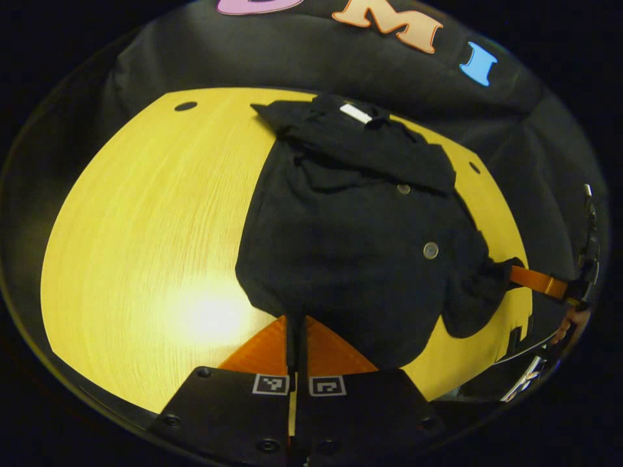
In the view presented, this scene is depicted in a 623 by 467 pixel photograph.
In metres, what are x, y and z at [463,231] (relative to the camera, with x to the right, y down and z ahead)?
(0.238, -0.004, 0.259)

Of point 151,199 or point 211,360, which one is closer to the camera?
point 211,360

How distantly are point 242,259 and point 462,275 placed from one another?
0.269m

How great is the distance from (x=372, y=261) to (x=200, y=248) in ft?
0.566

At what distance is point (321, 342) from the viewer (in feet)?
0.331

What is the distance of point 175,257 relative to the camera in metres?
0.164

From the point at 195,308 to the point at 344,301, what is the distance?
0.439 feet

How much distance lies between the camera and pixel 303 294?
17.1 cm

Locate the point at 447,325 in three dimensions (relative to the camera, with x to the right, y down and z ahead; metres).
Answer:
(0.168, 0.126, 0.187)

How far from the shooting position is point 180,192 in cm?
19.8

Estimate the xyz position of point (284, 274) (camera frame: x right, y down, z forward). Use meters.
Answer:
(-0.024, 0.041, 0.178)

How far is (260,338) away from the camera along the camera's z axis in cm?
10.1

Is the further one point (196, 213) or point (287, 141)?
point (287, 141)

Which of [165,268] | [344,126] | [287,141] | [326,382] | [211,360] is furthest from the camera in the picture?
[344,126]

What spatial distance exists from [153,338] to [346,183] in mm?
288

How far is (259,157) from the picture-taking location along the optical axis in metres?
0.252

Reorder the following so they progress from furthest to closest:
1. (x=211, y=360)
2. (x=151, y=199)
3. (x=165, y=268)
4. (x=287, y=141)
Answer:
(x=287, y=141), (x=151, y=199), (x=165, y=268), (x=211, y=360)

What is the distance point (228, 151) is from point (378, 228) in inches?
8.91

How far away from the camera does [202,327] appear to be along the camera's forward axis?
14.1 centimetres

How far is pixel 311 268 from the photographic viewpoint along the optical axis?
18.7cm

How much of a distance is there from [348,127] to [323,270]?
311 mm

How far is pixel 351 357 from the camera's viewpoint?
85 mm

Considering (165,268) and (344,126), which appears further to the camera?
(344,126)
